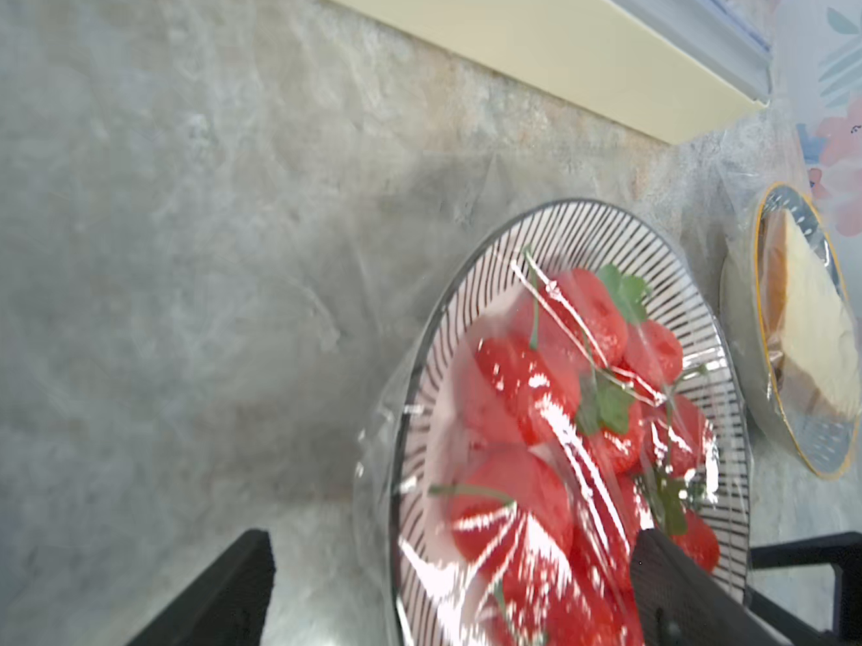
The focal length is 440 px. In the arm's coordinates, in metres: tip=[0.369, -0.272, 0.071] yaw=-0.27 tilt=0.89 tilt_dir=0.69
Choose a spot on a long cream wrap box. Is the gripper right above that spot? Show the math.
Long cream wrap box: at (448, 0)
Spot straight below the gripper: (407, 522)
Offset right in the image ≈ 0.017 m
Offset up in the image ≈ 0.164 m
Image right, in the arm's axes = (cos(yaw), sin(yaw)) = (cos(-0.27), sin(-0.27)) = (0.964, -0.267)
Image up, in the arm's axes = (-sin(yaw), cos(yaw)) = (0.267, 0.964)
Move = offset right * image right + offset up * image up = 0.017 * (0.964, -0.267) + 0.164 * (0.267, 0.964) = (0.060, 0.154) m
New position = tip + move = (0.369, -0.272) + (0.060, 0.154) = (0.429, -0.118) m
Distance to move = sqrt(0.060^2 + 0.154^2) = 0.165 m
Lined up (within 0.02 m)? 0.165 >= 0.02, so no
